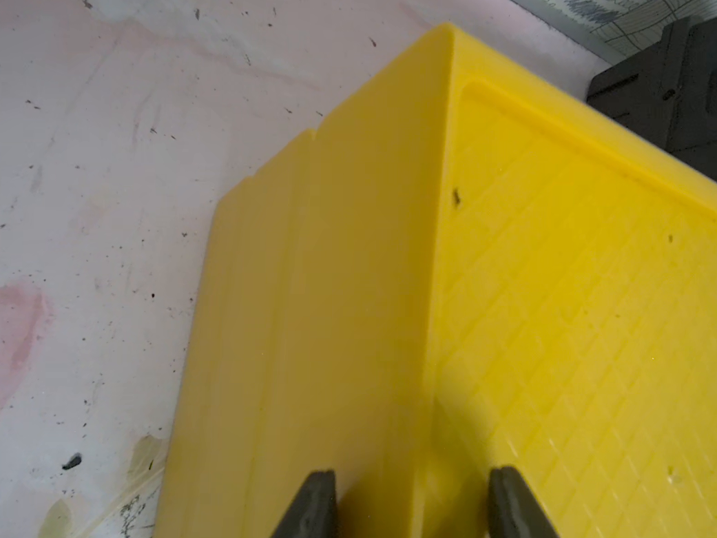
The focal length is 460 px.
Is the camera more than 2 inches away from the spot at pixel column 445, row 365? yes
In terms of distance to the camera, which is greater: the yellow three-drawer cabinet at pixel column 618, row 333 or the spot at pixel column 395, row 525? It would be the yellow three-drawer cabinet at pixel column 618, row 333.
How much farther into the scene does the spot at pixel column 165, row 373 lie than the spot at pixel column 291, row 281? 5.2 inches more distance.
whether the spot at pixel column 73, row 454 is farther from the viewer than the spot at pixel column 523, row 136 yes
